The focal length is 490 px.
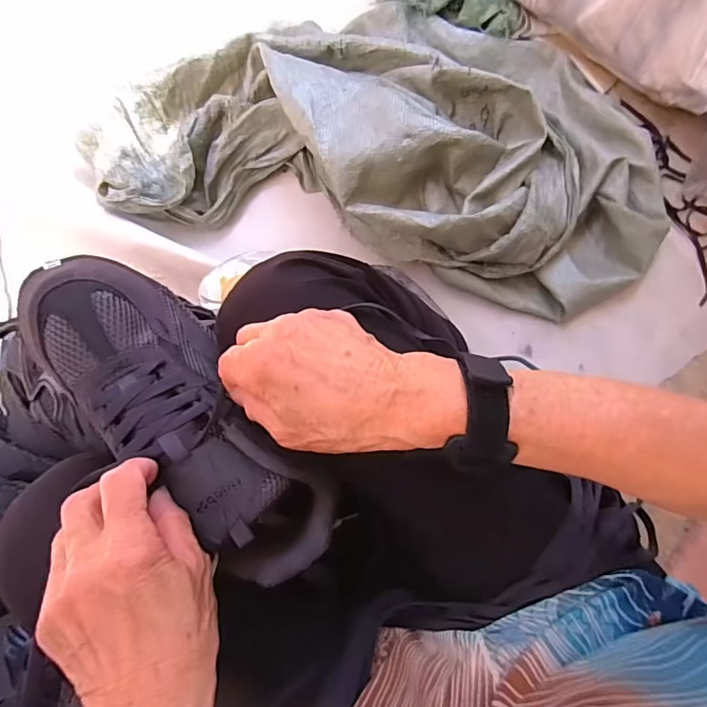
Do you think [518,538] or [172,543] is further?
[518,538]

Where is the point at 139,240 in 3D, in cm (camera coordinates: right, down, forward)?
(-31.4, -16.8, 73.2)

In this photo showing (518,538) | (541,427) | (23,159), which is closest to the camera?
(541,427)

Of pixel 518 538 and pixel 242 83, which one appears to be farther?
pixel 242 83

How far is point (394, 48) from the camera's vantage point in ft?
2.362

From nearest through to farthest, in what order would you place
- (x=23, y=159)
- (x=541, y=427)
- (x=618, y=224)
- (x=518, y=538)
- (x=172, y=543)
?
(x=541, y=427) < (x=172, y=543) < (x=518, y=538) < (x=618, y=224) < (x=23, y=159)

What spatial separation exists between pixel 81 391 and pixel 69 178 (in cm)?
67.9

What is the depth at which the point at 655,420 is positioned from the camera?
22.8 cm

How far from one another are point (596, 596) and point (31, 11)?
1.122 m

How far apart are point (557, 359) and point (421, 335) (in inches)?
18.29

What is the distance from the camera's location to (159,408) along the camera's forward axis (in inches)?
12.15

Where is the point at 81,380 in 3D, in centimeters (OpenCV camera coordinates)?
(-16.6, 1.6, 30.8)

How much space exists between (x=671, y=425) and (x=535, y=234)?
1.668ft

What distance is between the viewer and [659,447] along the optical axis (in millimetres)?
224

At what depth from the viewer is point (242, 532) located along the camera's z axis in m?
0.297

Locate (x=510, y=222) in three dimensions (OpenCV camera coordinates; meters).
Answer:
(0.222, -0.185, 0.670)

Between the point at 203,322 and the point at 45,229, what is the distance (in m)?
0.613

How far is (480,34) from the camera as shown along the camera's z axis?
772mm

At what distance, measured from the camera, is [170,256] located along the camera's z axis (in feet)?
2.448

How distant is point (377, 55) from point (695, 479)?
0.735 meters

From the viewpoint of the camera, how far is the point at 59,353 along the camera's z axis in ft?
1.012

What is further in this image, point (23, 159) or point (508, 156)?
point (23, 159)

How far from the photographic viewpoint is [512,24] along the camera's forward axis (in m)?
0.780
